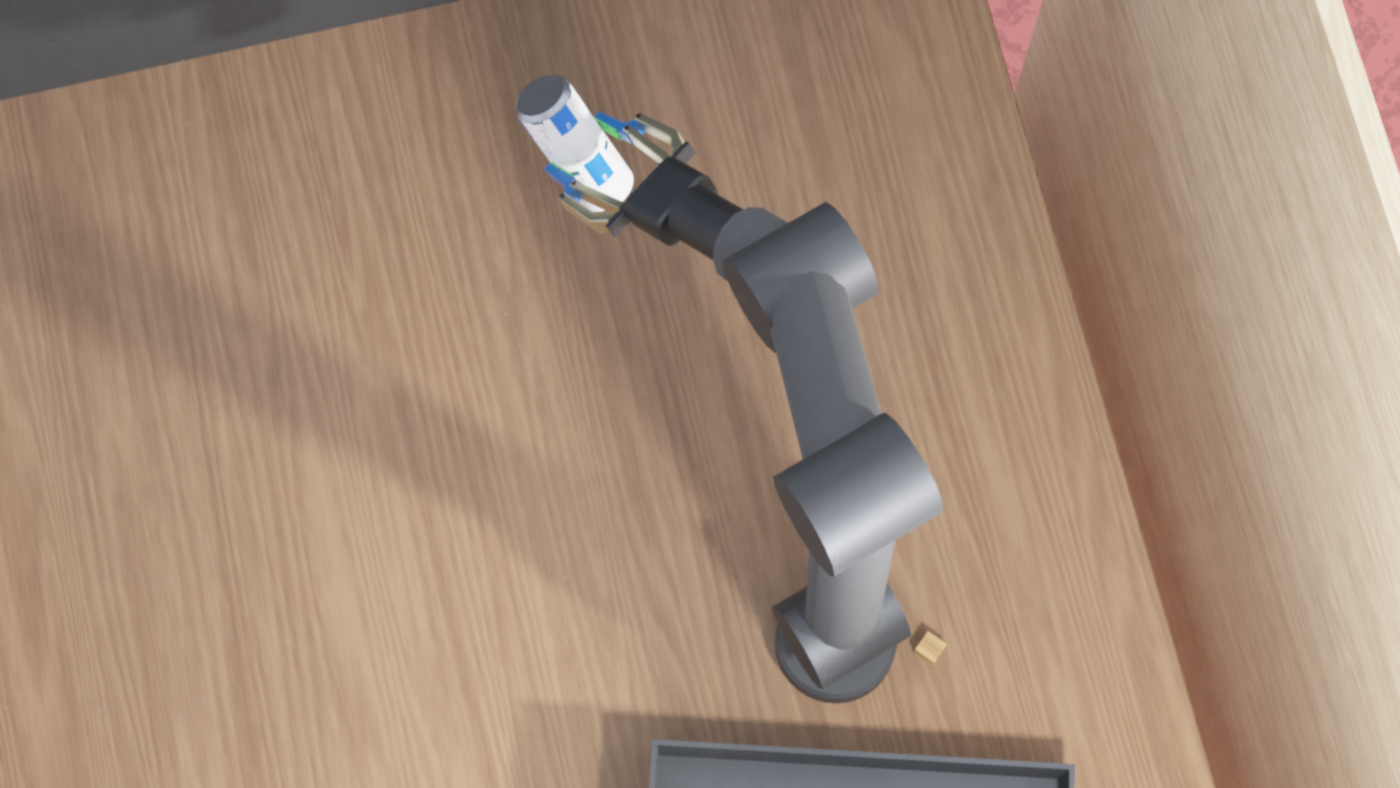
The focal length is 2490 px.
Q: What distance is the cube near column 930, row 648 from the camera at?
A: 2.32m
Q: Work out how far the can near column 572, row 137 is from the camera's viewpoint.
A: 2.14m
Q: closer one? point column 888, row 635 / point column 811, row 360
A: Point column 811, row 360
Q: Not the pixel distance, the real one: how far is the cube near column 930, row 648 from the can near column 572, row 137?
A: 0.59m
Q: Is point column 733, row 307 less than 4.1m away from where the picture was taken?
A: Yep
